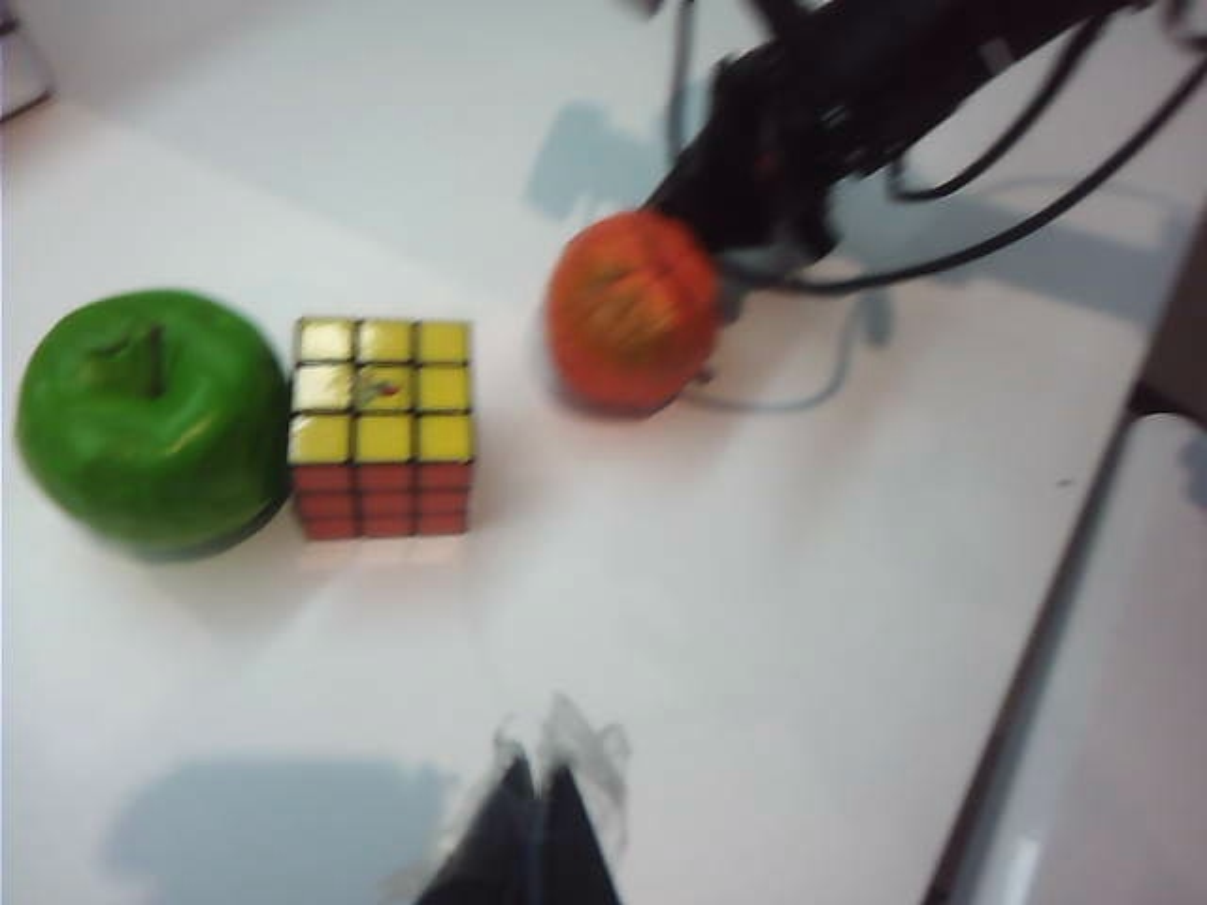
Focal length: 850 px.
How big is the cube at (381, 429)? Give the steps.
Physical span ~ 7.7 cm
Endpoints: (381, 319), (381, 536)
Apparent span = 536 - 319 = 217 px
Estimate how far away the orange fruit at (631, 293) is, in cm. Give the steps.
Physical span ~ 7.6 cm
Endpoints: (631, 212), (631, 408)
Apparent span = 408 - 212 = 196 px
Distance from the camera = focal length * physical span / apparent span = 850 * 7.6 / 196 = 33.0 cm
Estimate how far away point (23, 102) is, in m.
0.371
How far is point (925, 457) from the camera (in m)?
0.386
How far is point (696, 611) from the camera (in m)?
0.328
